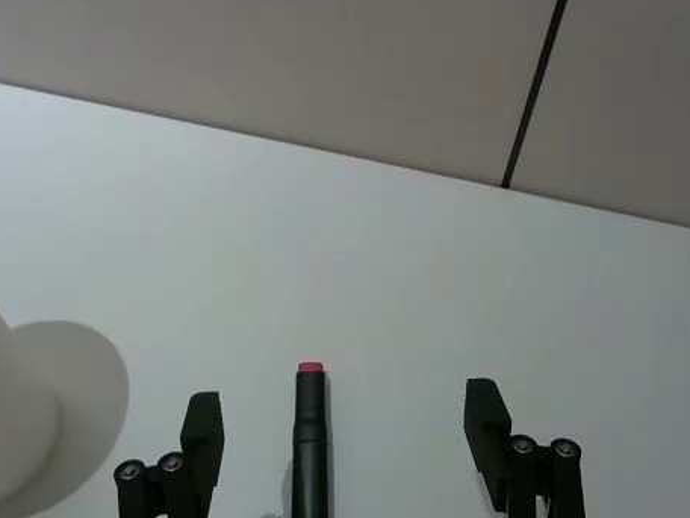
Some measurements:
[request] I need to know: is the spot at 226,458 nearer the camera than the spot at 332,194 is? Reply YES or NO.
[reply] YES.
[request] So which is further, the spot at 218,290 or the spot at 297,488?
[reply] spot at 218,290
[request] Straight-line distance, the spot at 297,488 to the spot at 270,187? Use mm. Leave out the unit.
[reply] 172
